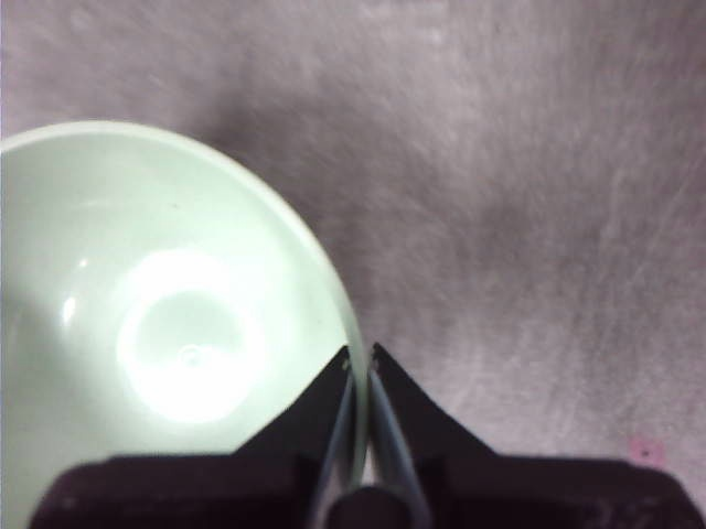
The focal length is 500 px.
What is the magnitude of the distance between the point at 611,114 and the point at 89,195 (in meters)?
0.16

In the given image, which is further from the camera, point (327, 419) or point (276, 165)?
point (276, 165)

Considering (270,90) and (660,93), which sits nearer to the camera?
(660,93)

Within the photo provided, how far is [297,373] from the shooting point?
159 millimetres

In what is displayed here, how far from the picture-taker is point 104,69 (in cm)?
21.6

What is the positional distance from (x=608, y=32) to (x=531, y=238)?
0.230 feet

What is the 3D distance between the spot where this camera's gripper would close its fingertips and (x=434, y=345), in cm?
4.7

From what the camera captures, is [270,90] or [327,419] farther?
[270,90]

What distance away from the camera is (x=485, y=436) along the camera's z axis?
0.17m

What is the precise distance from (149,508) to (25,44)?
0.26m

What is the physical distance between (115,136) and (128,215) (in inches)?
1.33

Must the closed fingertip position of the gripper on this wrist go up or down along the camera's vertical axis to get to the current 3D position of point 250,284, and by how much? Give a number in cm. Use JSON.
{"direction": "up", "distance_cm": 1.9}

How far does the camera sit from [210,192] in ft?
0.48

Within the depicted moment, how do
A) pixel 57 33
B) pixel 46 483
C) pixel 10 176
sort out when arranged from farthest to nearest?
pixel 57 33, pixel 46 483, pixel 10 176

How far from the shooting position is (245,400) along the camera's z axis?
17.0 centimetres

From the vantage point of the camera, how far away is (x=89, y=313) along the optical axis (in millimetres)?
164

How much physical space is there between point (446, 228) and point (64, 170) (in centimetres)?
11.7

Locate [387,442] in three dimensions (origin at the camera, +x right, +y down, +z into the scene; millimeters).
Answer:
(5, 33, 93)

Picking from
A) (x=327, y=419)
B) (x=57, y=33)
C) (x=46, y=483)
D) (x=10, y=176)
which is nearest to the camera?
(x=327, y=419)

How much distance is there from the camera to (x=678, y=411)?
0.15 meters

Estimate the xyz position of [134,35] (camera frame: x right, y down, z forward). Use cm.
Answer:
(-9.7, -9.7, 21.2)

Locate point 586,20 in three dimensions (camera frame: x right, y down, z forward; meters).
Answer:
(0.073, -0.079, 0.162)

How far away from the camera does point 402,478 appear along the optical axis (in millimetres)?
81

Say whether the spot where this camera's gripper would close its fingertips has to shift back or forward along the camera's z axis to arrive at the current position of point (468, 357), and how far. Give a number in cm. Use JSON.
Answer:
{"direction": "forward", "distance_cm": 3.6}

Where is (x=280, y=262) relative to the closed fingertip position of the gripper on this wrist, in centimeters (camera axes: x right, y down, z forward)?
(-2.5, -2.6, 2.1)

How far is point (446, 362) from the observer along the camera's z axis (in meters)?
0.17
